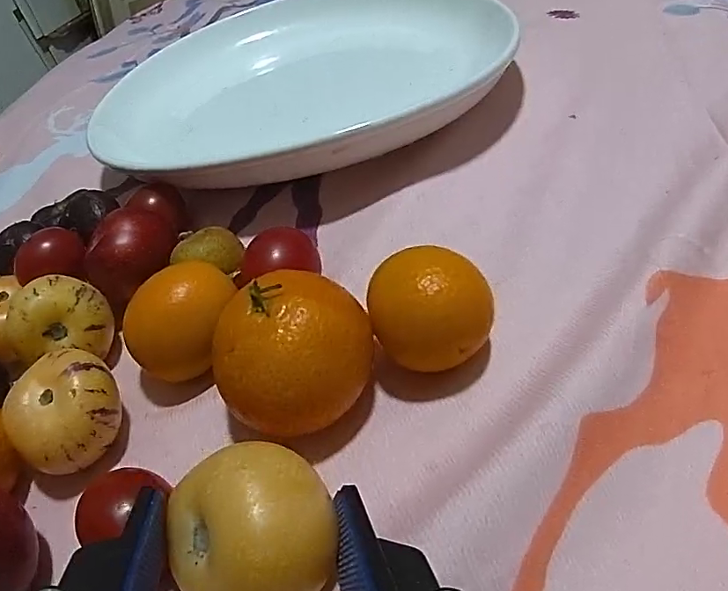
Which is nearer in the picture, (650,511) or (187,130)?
(650,511)

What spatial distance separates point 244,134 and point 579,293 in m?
0.198

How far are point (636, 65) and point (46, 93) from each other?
549mm

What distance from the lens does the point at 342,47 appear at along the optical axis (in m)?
0.349

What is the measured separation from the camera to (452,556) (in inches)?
4.58

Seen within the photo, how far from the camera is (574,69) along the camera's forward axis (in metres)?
0.286

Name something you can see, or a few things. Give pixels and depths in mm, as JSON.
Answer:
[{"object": "pale yellow fruit", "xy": [253, 536], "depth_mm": 97}, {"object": "red tomato", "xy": [112, 509], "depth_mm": 116}, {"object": "white oval plate", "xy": [503, 30], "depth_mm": 266}]

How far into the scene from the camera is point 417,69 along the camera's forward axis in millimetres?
300

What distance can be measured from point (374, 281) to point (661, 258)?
0.100m

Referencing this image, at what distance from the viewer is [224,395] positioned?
13.9 cm

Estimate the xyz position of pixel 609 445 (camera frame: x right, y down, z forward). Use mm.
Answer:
(66, 36, 129)

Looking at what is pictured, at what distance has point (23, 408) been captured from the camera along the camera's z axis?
141mm

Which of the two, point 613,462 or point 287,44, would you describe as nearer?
point 613,462

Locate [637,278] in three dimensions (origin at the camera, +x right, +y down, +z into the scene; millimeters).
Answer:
(90, -8, 161)

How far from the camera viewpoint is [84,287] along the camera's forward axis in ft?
0.585

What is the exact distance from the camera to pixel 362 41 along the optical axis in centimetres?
34.8

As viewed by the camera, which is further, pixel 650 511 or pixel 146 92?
pixel 146 92

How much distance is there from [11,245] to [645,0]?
0.503 metres
